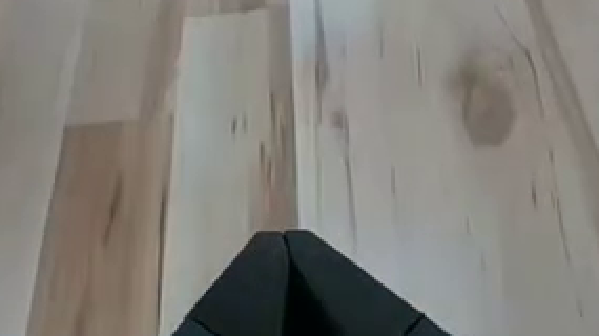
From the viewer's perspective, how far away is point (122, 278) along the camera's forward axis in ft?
0.709

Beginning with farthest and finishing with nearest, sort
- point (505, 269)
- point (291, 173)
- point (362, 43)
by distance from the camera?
point (362, 43), point (291, 173), point (505, 269)

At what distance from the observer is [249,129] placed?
0.243 m

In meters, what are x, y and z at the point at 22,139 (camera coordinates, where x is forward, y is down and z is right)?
(0.250, -0.011, -0.106)

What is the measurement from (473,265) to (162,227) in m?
0.099

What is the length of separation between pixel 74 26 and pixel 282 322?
23.8 cm

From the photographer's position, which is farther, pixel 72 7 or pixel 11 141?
pixel 72 7

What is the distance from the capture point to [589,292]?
0.202 meters

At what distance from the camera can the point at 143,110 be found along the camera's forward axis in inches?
9.92

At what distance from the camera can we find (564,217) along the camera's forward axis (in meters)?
0.215

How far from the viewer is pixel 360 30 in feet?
0.860

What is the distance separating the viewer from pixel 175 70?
261mm

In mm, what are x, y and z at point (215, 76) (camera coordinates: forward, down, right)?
(257, -35, -32)

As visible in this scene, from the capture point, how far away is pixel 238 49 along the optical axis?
264mm

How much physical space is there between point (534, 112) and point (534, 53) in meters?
0.026

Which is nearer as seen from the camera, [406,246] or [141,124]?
[406,246]

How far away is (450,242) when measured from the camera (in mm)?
214

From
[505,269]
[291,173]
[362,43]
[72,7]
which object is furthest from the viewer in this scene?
[72,7]

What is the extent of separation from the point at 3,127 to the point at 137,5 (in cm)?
7.6

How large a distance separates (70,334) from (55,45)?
0.127m

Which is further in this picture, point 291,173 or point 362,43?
point 362,43

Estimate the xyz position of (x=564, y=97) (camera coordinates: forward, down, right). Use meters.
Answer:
(0.238, -0.024, 0.088)

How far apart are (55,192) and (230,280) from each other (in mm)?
170
